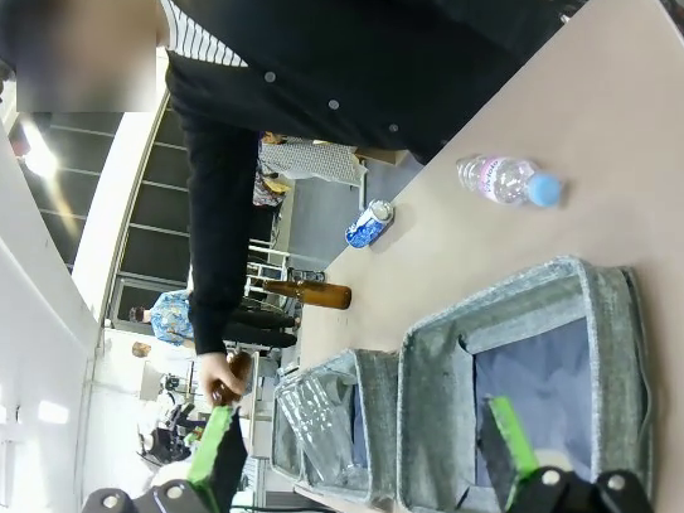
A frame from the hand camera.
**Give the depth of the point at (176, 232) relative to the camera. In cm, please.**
The point at (176, 232) sits about 632.4 centimeters away.

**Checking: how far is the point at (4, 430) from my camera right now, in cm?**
Its depth is about 255.6 centimeters.

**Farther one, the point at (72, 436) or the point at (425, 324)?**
It's the point at (72, 436).

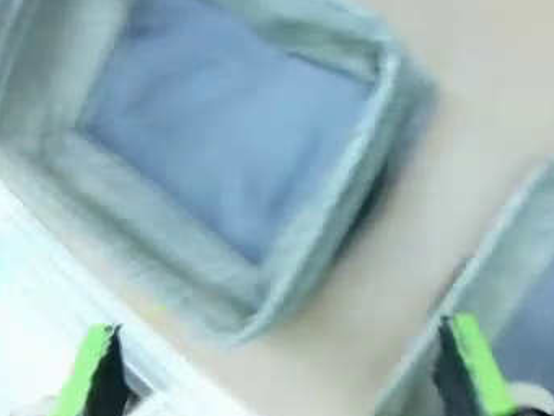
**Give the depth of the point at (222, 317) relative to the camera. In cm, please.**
The point at (222, 317) sits about 37.6 centimeters away.

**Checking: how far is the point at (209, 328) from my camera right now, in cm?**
Its depth is about 36.4 centimeters.

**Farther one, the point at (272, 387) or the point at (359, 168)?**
It's the point at (272, 387).

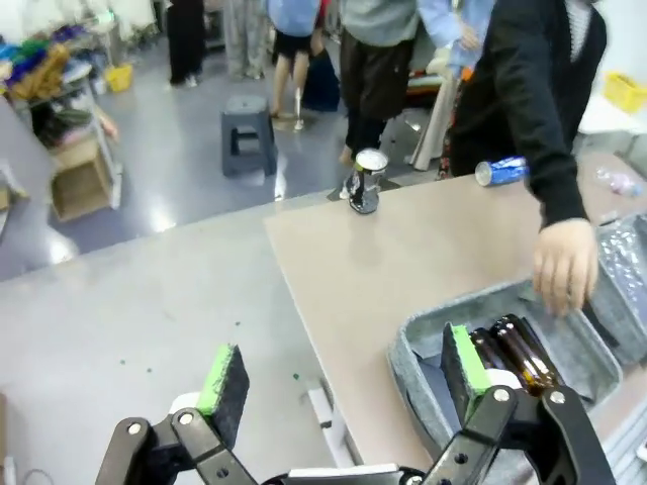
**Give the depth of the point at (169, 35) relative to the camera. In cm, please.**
The point at (169, 35) sits about 281.8 centimeters away.

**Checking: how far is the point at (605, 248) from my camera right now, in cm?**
Its depth is about 46.0 centimeters.

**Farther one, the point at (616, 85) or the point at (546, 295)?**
It's the point at (616, 85).

